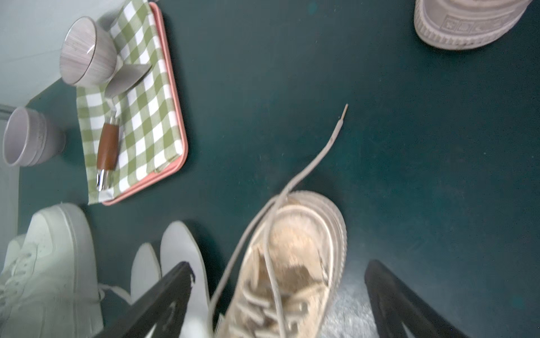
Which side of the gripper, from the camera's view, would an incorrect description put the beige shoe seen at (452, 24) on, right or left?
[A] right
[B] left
B
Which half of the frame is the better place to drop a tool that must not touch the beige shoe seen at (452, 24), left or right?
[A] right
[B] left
B
